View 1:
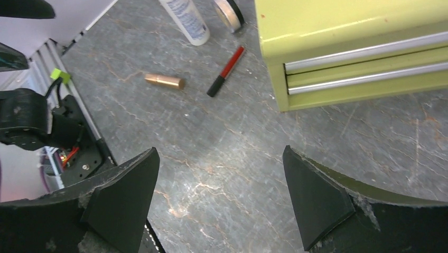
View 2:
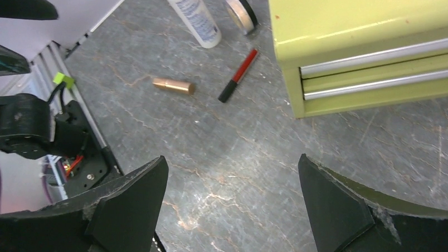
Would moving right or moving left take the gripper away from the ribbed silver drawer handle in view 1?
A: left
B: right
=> A
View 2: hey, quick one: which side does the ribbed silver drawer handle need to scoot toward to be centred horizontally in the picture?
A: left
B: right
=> A
